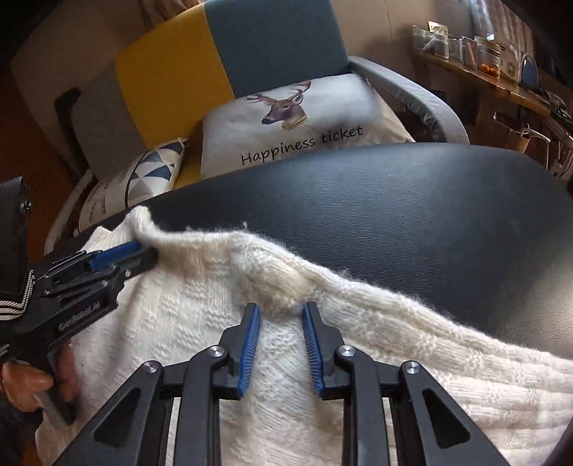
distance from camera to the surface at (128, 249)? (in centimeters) 16.1 cm from the camera.
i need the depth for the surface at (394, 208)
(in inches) Looks like 6.1 in.
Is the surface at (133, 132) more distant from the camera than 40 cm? Yes
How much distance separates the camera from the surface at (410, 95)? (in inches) 10.8 in or so.
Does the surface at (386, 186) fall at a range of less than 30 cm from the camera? Yes
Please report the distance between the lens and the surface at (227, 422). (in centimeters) Close to 9.5 cm.
